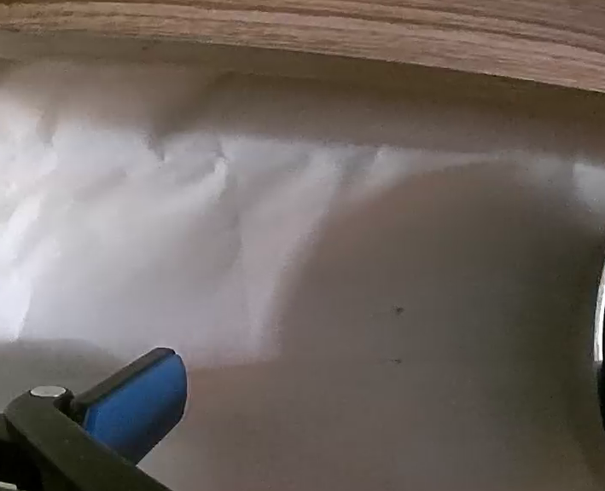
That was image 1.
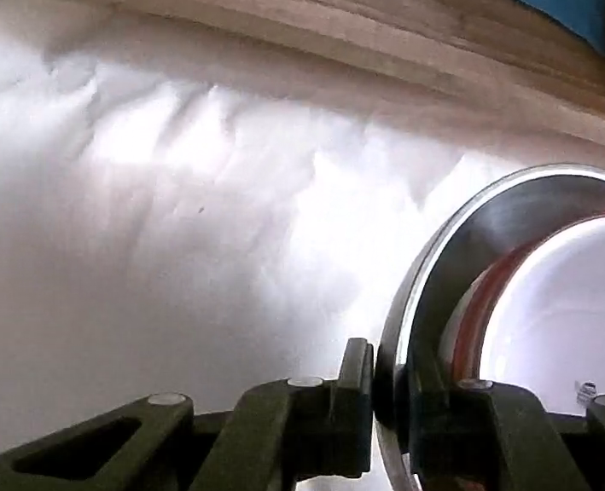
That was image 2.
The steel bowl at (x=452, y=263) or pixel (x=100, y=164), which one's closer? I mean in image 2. The steel bowl at (x=452, y=263).
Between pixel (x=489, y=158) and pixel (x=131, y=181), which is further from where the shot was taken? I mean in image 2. Pixel (x=489, y=158).
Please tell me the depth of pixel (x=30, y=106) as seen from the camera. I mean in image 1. 18.0 centimeters.
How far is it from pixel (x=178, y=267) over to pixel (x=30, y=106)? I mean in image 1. 6.8 centimeters.
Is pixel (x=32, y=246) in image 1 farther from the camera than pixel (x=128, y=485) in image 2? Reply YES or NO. YES.
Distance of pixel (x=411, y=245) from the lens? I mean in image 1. 18.5 centimeters.
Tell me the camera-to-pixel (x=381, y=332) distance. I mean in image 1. 17.7 centimeters.
